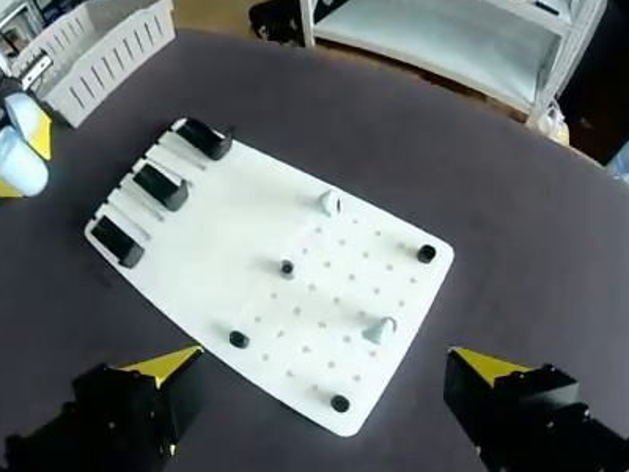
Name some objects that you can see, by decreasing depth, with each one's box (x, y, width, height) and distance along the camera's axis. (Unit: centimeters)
- white pegboard: [86, 132, 368, 304]; 23.4 cm
- grey cone peg: [318, 189, 23, 28]; 22.6 cm
- grey cone peg: [363, 316, 35, 29]; 21.1 cm

